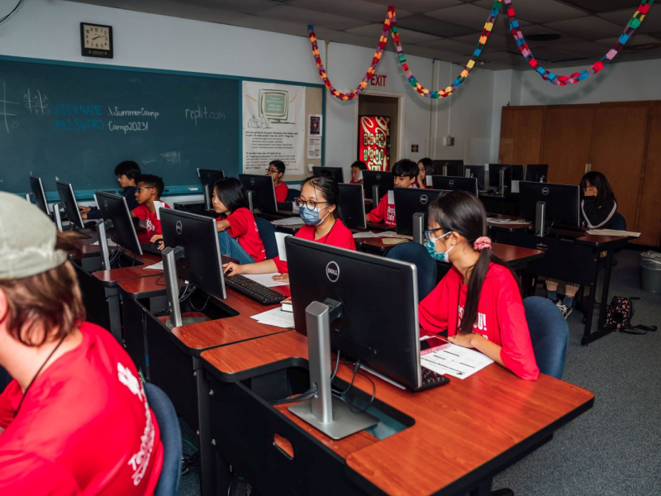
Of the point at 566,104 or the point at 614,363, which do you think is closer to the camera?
the point at 614,363

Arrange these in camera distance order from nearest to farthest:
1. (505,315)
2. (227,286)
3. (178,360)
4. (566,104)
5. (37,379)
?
(37,379) < (505,315) < (178,360) < (227,286) < (566,104)

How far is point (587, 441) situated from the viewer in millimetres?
2450

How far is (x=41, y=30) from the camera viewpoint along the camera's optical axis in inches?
179

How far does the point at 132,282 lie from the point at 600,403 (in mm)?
2570

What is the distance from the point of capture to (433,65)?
765 centimetres

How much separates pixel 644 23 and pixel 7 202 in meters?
6.47

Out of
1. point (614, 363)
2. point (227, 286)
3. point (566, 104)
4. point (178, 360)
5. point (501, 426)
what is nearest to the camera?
point (501, 426)

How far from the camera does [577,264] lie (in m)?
3.78

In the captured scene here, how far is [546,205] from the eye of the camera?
389 cm

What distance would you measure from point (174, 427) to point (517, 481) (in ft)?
5.50

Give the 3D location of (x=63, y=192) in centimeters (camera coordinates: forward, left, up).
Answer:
(376, 198, 41)

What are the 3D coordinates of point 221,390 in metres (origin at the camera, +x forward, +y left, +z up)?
(1.58, 0.34, -0.44)

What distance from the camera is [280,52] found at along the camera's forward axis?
6079mm

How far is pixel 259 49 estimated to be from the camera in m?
5.91

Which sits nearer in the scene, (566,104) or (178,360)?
(178,360)

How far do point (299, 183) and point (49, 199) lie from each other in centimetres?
291

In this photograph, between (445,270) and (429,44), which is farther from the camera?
(429,44)

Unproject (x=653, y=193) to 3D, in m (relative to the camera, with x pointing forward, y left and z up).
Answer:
(7.22, -4.52, 0.77)

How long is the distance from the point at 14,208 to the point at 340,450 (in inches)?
32.9

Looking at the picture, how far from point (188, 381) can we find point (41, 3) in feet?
14.1

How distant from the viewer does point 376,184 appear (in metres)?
5.46

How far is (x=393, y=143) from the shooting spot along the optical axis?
7.80 m
